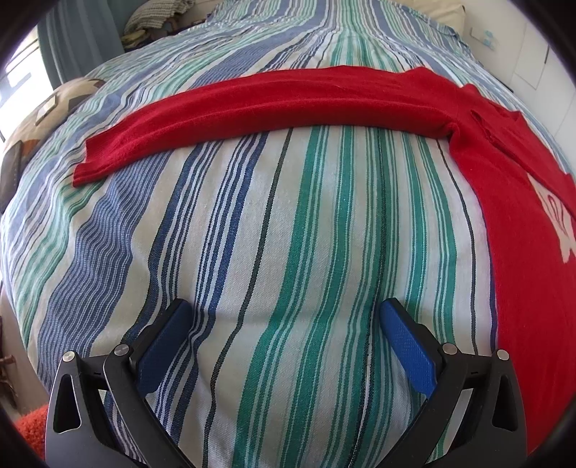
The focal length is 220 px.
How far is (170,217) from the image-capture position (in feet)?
0.33

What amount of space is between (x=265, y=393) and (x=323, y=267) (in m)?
0.06

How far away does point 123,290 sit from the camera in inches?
3.20

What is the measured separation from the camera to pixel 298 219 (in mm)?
98

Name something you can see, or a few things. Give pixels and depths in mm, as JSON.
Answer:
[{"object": "striped bedspread", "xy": [288, 234], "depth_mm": 94}, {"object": "red jumper", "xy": [295, 104], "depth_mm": 129}]

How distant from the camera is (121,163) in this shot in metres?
0.12

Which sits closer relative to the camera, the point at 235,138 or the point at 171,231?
the point at 171,231

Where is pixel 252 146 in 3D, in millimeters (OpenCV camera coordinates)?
(-19, -54, 122)

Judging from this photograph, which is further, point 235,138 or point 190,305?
point 235,138

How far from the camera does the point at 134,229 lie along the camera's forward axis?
0.315 feet

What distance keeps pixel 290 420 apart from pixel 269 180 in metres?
0.11

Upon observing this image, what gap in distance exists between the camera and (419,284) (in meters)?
0.09

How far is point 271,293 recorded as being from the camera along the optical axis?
8.4cm

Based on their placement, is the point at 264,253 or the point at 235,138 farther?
the point at 235,138

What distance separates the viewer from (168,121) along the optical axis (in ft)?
0.43

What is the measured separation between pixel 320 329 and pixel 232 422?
5.3 cm

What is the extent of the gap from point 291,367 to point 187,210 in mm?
84

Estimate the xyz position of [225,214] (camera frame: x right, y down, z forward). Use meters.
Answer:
(-0.027, -0.011, 0.099)
